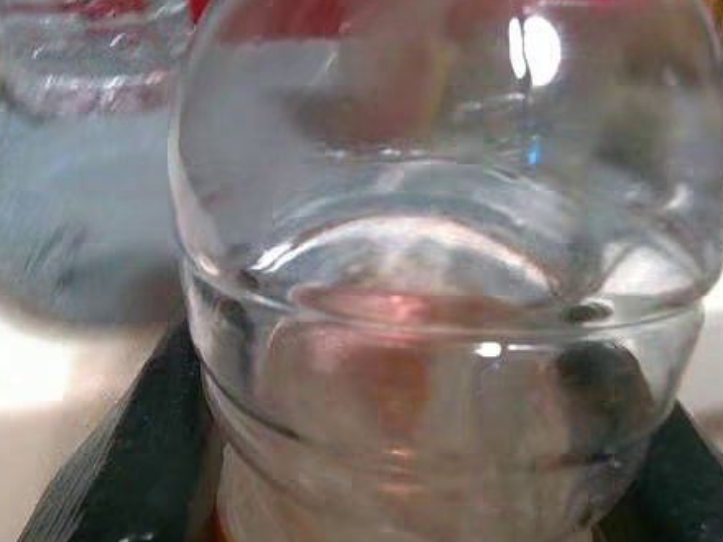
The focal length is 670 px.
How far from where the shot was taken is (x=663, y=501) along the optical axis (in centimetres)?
6.4

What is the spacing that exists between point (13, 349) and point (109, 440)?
0.077 m

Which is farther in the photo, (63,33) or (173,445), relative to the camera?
(63,33)

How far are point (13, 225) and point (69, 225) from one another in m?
0.014

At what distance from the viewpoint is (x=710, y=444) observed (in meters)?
0.070

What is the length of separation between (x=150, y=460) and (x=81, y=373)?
7.2 cm

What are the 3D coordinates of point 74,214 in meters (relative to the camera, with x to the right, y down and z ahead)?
(-0.072, -0.014, 0.165)

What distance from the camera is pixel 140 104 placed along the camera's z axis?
0.774ft

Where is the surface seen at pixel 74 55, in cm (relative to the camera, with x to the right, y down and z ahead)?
(-9.6, -7.2, 21.9)

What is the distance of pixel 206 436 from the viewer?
6.9 cm

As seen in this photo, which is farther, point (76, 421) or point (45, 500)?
point (76, 421)

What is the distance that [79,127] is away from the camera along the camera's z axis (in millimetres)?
220

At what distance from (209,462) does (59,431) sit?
6.7 centimetres

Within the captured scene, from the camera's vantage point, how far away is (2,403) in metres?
0.119

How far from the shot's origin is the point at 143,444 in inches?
2.58

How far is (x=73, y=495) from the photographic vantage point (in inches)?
2.42

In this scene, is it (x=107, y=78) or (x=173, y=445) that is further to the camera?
(x=107, y=78)
